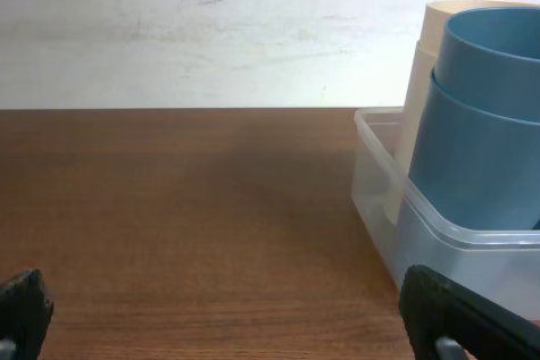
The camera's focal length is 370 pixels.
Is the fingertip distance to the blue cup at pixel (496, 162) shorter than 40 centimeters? yes
